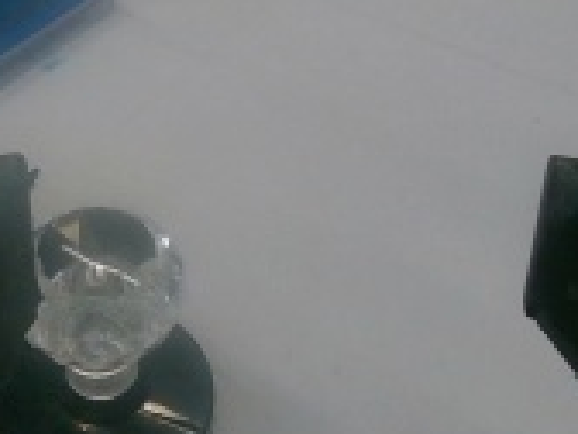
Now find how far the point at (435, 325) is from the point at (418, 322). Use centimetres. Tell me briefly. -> I'd say 0.5 centimetres.
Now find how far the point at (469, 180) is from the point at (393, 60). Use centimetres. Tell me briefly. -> I'd say 7.5 centimetres.
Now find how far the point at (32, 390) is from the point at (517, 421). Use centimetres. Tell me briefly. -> I'd say 13.2 centimetres.
